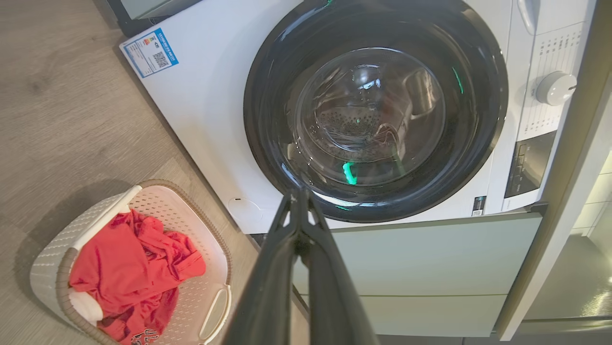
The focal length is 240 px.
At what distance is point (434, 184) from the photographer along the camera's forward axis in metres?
0.491

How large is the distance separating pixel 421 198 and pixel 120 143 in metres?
0.653

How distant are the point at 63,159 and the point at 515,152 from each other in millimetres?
822

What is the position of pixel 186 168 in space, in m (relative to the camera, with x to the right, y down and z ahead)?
(-0.318, 0.008, 0.628)

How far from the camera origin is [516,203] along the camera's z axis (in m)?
0.521

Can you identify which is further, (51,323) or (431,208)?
(431,208)

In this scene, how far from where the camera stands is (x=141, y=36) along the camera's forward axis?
0.452 metres

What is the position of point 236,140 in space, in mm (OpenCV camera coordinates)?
(-161, -59, 552)

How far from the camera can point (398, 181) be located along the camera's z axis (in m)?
0.526

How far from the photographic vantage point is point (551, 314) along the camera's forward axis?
40.19 inches

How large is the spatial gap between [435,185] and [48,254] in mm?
653

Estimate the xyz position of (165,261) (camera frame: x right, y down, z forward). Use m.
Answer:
(-0.271, 0.187, 0.450)

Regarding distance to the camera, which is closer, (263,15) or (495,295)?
(263,15)

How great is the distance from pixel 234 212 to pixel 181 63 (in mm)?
433

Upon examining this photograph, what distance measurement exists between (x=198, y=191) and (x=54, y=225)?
0.319m

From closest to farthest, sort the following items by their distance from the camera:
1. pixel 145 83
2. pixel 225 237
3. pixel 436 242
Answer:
pixel 145 83, pixel 436 242, pixel 225 237

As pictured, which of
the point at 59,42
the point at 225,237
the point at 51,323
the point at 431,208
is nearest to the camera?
the point at 51,323

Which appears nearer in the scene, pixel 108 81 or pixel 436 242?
pixel 108 81

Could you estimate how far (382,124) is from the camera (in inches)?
18.96

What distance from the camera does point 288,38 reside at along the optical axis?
14.89 inches

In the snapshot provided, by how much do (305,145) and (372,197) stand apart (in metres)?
0.197

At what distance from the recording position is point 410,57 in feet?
1.262

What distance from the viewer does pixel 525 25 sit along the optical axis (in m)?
0.324
